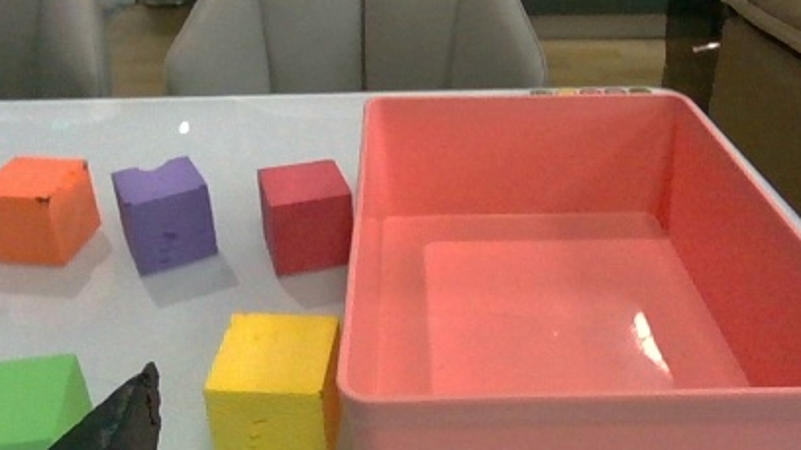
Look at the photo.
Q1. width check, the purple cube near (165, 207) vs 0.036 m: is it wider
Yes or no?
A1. yes

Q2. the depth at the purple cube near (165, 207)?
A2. approximately 0.556 m

